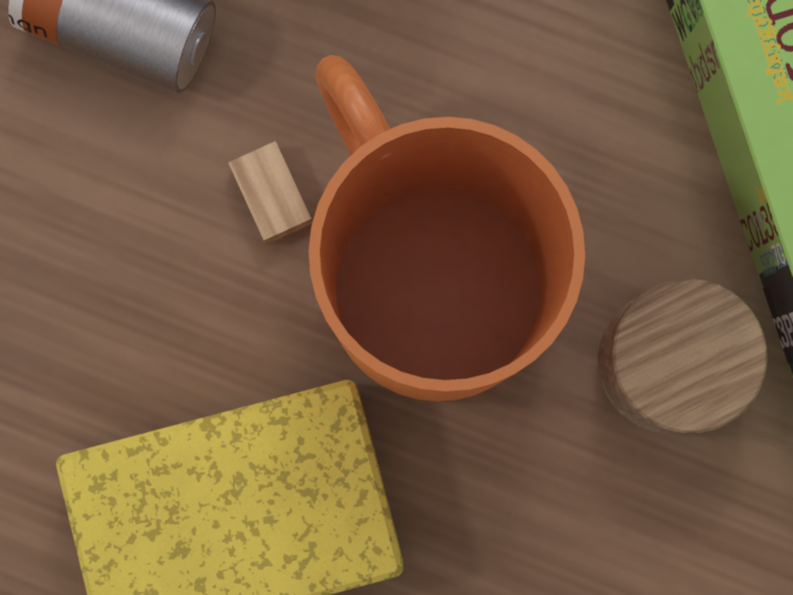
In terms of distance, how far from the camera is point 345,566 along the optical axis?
1.550 feet

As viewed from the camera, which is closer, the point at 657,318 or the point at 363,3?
the point at 657,318

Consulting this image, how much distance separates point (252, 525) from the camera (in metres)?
0.474

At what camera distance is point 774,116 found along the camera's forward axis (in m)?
0.477

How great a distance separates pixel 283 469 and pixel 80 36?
158 millimetres

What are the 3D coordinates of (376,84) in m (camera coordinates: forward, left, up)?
(0.521, 0.007, 0.074)

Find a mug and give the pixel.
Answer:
(440, 247)

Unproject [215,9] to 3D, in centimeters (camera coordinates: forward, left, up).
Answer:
(51.1, 6.2, 9.8)

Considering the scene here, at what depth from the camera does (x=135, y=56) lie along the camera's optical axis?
0.494m

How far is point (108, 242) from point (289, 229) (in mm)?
64

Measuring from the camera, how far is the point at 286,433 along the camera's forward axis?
0.476 metres

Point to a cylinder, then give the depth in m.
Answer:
(683,357), 0.473 m

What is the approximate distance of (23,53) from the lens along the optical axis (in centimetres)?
52.2

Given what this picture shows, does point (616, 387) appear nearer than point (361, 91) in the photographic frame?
No

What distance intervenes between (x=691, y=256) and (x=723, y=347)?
51 mm

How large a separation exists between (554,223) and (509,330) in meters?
0.075

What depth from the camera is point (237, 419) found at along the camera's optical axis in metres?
0.477

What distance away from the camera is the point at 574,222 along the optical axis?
1.347 feet

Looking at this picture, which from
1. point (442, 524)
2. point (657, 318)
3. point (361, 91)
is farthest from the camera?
point (442, 524)
